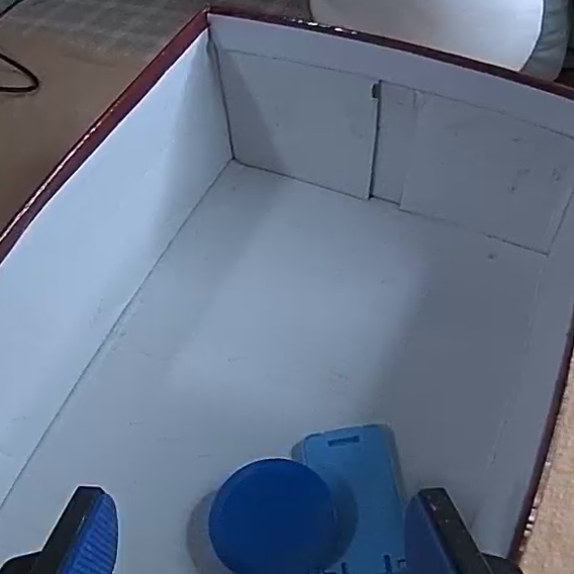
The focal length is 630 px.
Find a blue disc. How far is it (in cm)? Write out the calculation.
Location: (275, 523)
Opposite edges: (213, 544), (333, 502)
Apparent span = √((333 - 213)² + (544 - 502)²) = 127 px
True span ≈ 4.8 cm
Depth = focal length × true span / apparent span = 630 × 4.8 / 127 = 23.8 cm
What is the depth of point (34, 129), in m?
0.390
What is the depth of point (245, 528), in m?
0.229
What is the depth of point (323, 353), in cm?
28.1
